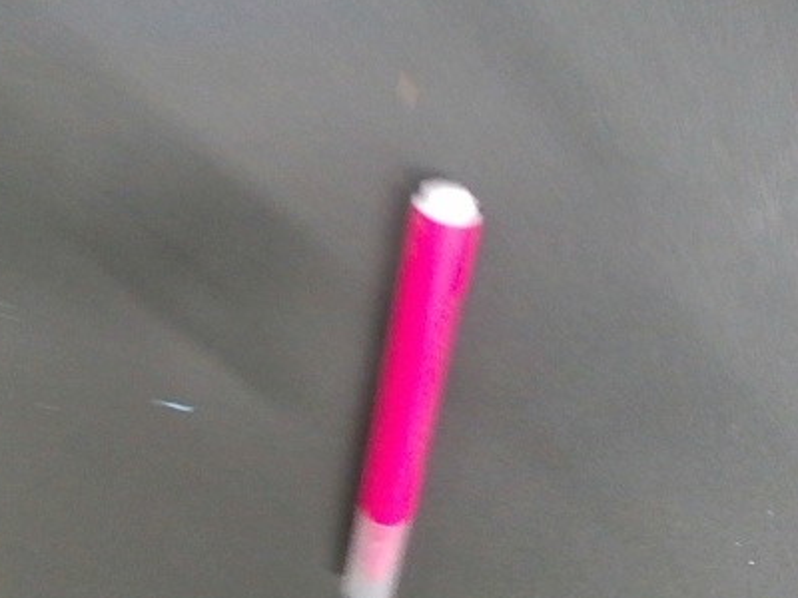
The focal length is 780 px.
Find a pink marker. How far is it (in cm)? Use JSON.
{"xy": [445, 222], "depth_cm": 18.7}
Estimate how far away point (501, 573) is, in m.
0.246
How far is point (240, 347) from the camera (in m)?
0.220
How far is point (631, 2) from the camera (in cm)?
16.9
